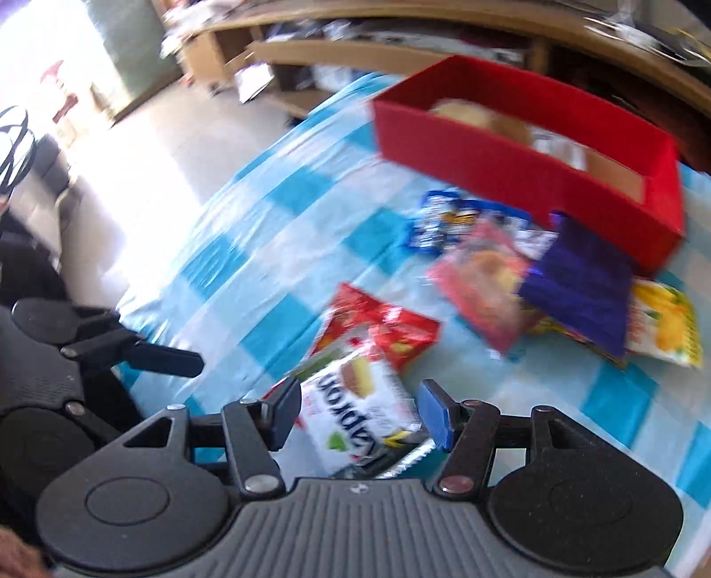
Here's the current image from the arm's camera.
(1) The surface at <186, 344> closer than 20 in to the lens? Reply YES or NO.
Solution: YES
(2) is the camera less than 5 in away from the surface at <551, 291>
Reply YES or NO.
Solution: NO
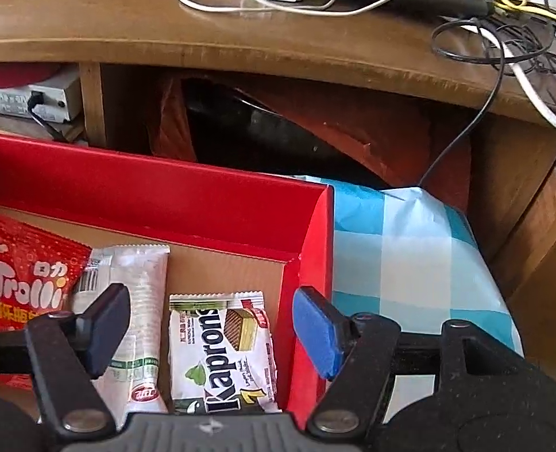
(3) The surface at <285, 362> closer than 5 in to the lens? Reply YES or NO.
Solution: NO
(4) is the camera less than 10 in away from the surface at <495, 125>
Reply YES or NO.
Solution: NO
